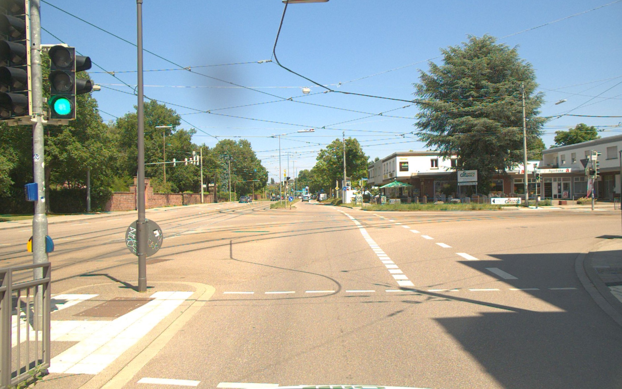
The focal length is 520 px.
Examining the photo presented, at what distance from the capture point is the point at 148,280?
9.73 meters

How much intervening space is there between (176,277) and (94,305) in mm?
2773

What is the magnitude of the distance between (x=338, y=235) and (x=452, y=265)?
884cm

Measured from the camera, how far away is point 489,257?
1239cm

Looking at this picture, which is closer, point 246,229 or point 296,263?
point 296,263

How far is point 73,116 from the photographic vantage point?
603cm

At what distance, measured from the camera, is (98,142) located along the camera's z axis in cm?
5222

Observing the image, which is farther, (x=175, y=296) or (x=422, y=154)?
(x=422, y=154)

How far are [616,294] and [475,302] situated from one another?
2.28 m

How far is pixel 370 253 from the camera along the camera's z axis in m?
13.5

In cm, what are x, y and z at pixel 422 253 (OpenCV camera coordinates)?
(272, 152, 1342)

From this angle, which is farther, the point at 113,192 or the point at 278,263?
the point at 113,192

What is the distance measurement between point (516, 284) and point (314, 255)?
5591mm

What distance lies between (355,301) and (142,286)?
3.40 meters

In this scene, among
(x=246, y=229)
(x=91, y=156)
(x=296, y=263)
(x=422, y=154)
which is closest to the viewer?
(x=296, y=263)

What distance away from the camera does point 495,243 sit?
51.7 feet

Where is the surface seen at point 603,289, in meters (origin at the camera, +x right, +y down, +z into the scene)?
(4.50, 1.46, 8.19)

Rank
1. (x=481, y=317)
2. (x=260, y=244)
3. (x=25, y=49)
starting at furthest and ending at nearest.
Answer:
(x=260, y=244) → (x=481, y=317) → (x=25, y=49)

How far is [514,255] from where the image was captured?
12.8 metres

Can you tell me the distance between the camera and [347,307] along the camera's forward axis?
23.5ft

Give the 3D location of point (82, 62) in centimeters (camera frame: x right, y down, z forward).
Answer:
(-279, -147, 625)

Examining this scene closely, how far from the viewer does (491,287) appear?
853cm

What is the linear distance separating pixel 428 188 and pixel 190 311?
6548cm
